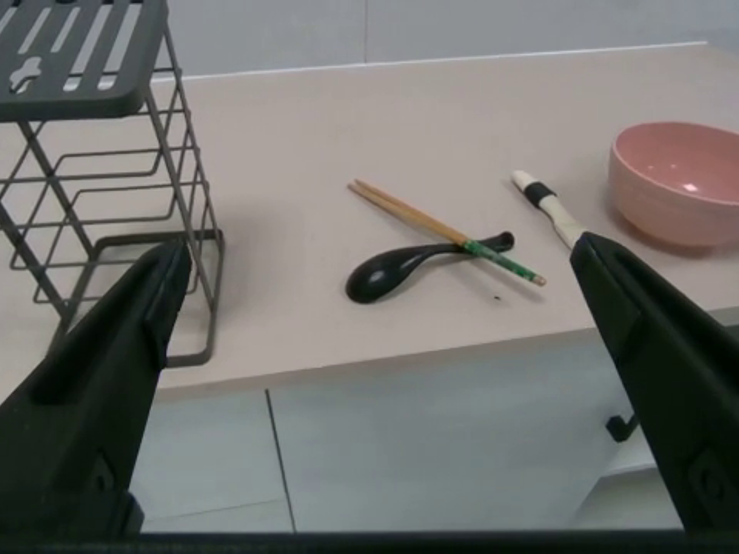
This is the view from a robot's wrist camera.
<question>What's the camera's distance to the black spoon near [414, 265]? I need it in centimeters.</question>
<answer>41.9</answer>
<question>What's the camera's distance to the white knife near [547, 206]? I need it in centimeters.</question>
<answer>50.7</answer>
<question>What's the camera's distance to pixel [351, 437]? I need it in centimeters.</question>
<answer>45.7</answer>
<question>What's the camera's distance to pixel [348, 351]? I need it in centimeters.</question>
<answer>37.3</answer>
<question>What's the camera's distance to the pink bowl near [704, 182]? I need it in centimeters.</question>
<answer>51.5</answer>
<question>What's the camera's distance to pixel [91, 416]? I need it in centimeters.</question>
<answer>7.6</answer>
